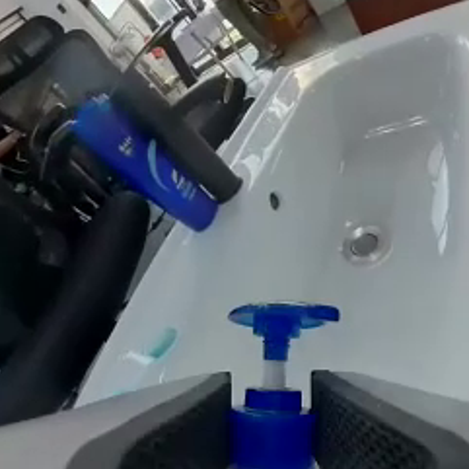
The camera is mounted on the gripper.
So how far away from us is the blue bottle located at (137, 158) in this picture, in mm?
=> The camera is 293 mm from the blue bottle located at (137, 158).
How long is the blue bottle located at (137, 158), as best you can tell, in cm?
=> My estimate is 19.5 cm.
